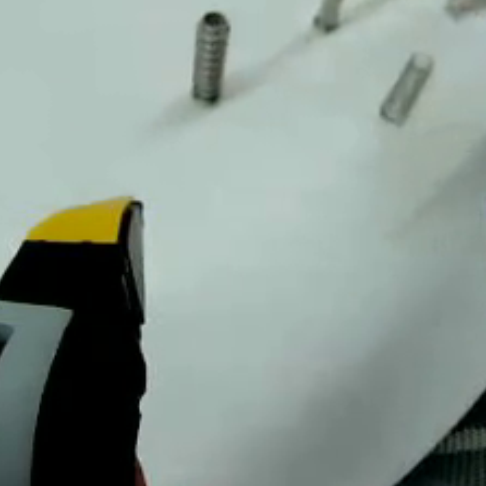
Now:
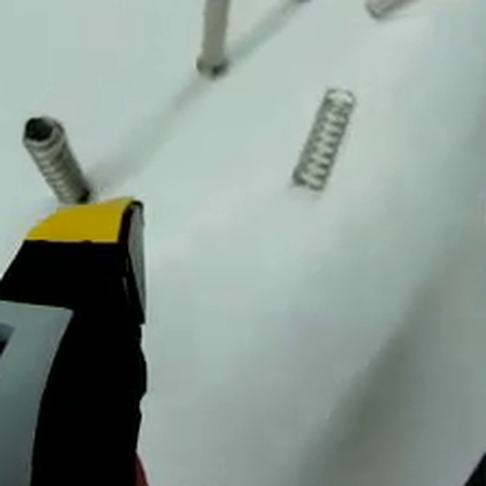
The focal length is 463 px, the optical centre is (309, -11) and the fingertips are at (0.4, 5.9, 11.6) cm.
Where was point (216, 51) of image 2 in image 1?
[333, 12]
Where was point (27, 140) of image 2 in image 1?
[201, 24]
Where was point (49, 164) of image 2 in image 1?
[210, 50]
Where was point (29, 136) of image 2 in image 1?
[205, 21]
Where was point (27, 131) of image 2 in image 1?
[204, 20]
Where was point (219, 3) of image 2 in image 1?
out of view
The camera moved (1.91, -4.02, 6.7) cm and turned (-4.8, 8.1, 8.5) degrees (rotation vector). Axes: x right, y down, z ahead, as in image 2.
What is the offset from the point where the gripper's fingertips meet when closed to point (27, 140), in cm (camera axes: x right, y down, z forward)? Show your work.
Match in image 1: (201, 24)
Lens distortion: too large to triangulate
Depth ≈ 12.4 cm
Right of the camera ≈ -9.1 cm
Down from the camera ≈ 4.9 cm
From the fingertips = (right, down, depth) - fingertips = (-9.1, 4.9, 12.4) - (0.4, 5.9, 11.6) = (-9.5, -1.0, 0.8) cm
Is that point where the fingertips would close? no
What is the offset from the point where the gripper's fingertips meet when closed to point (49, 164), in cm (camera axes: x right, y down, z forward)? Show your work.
Match in image 1: (210, 50)
Lens distortion: too large to triangulate
Depth ≈ 13.3 cm
Right of the camera ≈ -9.0 cm
Down from the camera ≈ 6.0 cm
From the fingertips = (right, down, depth) - fingertips = (-9.0, 6.0, 13.3) - (0.4, 5.9, 11.6) = (-9.4, 0.1, 1.7) cm
Is that point where the fingertips would close? no
